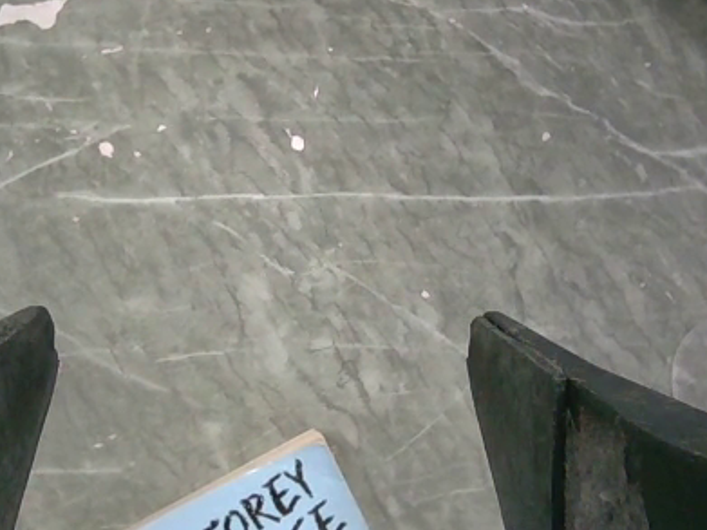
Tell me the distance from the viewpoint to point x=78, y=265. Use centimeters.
Looks like 33 centimeters.

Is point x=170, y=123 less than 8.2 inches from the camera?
no

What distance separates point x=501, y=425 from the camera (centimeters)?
It's roughly 13 centimeters from the lens.

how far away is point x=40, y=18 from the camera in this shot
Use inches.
13 inches from the camera.

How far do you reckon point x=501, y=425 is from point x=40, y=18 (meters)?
Around 0.32 meters, point to point.

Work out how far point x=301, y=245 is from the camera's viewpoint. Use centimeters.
35 centimeters or so.

